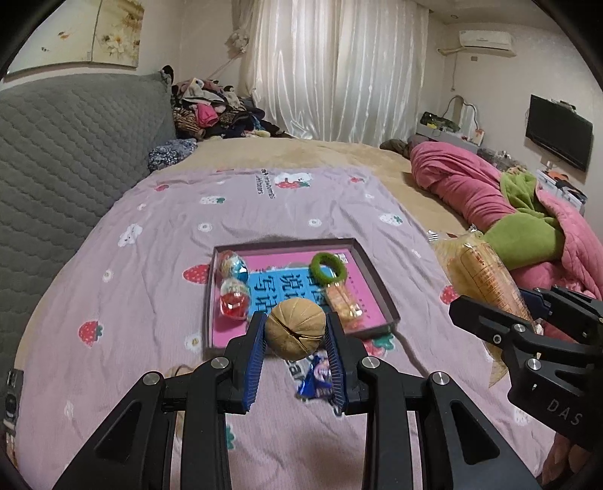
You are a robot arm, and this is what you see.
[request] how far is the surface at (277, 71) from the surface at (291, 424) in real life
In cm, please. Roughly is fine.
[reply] approx. 292 centimeters
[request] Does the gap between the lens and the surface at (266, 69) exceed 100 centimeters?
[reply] yes
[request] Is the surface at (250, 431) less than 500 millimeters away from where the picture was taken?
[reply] yes
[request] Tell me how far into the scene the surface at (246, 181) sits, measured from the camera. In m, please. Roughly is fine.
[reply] approx. 0.81 meters
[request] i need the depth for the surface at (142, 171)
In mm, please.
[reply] approx. 950 millimeters
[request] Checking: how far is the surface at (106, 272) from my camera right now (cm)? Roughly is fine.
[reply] approx. 40 centimeters
